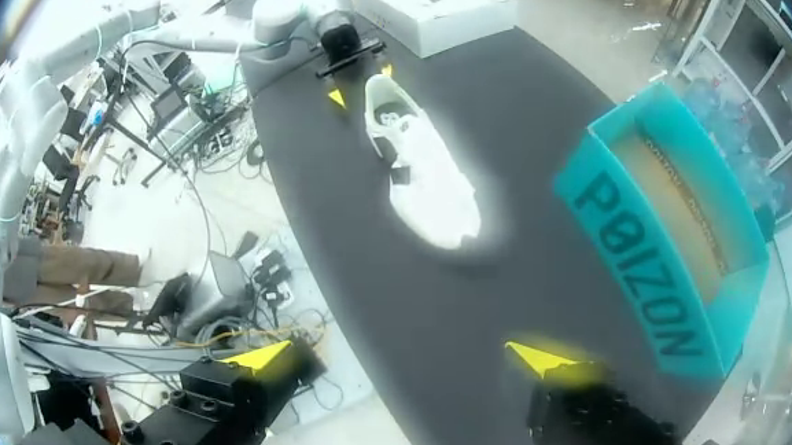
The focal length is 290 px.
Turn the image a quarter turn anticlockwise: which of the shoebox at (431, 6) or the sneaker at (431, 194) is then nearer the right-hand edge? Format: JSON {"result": "the sneaker"}
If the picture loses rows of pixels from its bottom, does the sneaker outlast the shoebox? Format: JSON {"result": "no"}
